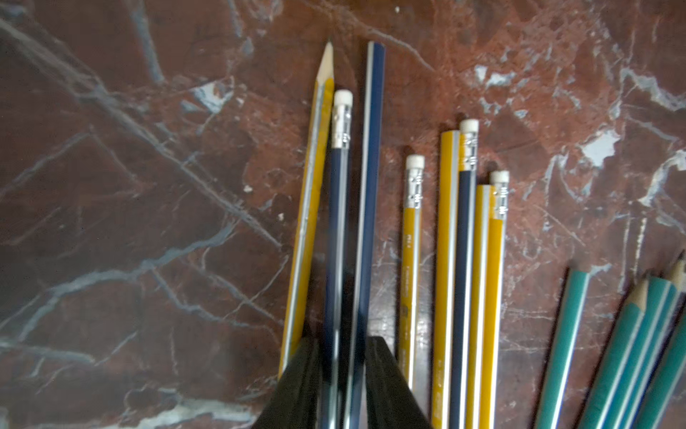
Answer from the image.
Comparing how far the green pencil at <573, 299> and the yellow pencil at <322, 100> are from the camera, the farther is the green pencil.
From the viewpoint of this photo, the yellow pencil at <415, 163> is nine centimetres away.
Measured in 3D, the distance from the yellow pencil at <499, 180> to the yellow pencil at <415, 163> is four centimetres.
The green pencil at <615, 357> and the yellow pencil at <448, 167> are thirteen centimetres apart.
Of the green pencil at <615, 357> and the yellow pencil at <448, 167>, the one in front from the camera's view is the yellow pencil.
